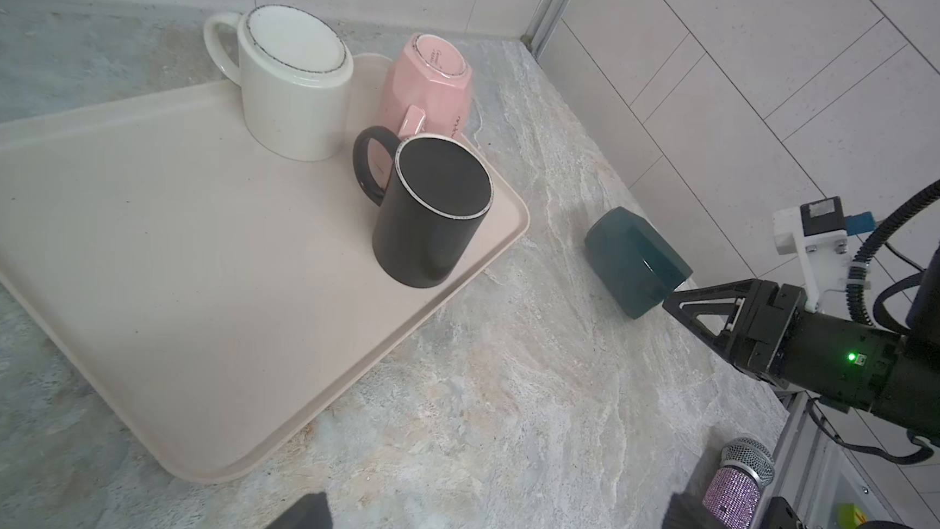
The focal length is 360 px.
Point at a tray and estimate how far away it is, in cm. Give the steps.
Position in the image: (183, 252)
Edge pixels: (136, 98), (371, 366)
Size in the image = √((371 − 136)² + (366 − 98)²) = 356 px
Actual size ≈ 27.2 cm
Distance from the camera = focal length × actual size / size in the image = 360 × 27.2 / 356 = 27.5 cm
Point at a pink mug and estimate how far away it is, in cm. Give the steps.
Position in the image: (425, 96)
Edge pixels: (386, 78), (470, 102)
Size in the image = √((470 − 386)² + (102 − 78)²) = 87 px
Actual size ≈ 7.3 cm
Distance from the camera = focal length × actual size / size in the image = 360 × 7.3 / 87 = 30.2 cm
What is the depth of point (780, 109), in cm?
48.4
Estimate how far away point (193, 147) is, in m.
0.30
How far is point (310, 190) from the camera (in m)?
0.33
